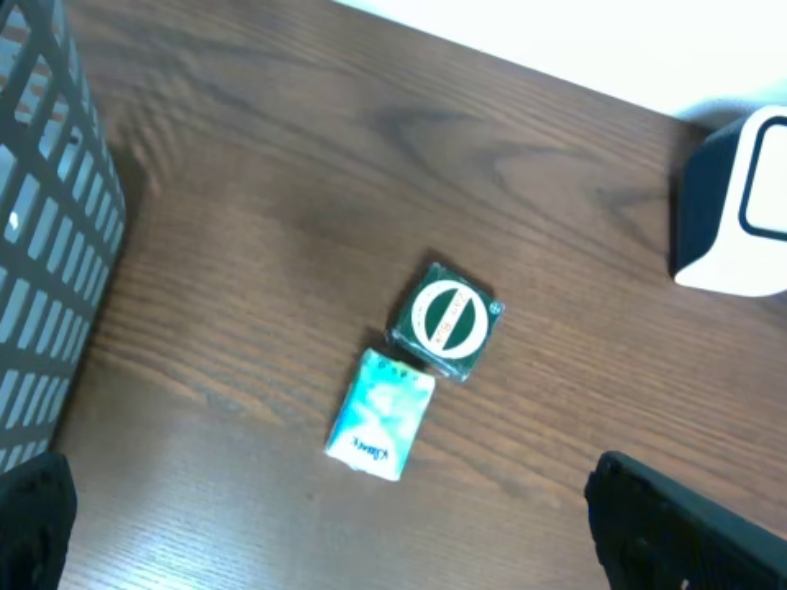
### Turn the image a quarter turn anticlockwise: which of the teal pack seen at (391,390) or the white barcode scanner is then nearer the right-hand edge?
the teal pack

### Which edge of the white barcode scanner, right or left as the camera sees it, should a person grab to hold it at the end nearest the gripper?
left

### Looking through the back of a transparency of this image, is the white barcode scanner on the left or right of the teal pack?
left

